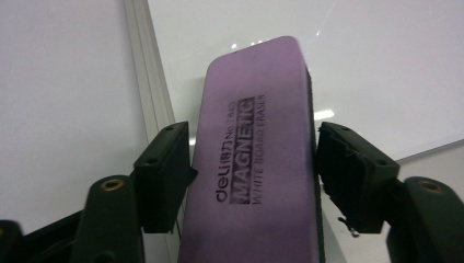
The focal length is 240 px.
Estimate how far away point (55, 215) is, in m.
0.122
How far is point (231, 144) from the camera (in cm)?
9.9
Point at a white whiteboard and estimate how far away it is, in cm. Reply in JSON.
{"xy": [382, 48], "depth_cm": 18.1}
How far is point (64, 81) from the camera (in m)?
0.155
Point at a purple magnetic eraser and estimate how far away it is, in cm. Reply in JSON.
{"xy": [250, 220], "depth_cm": 8.2}
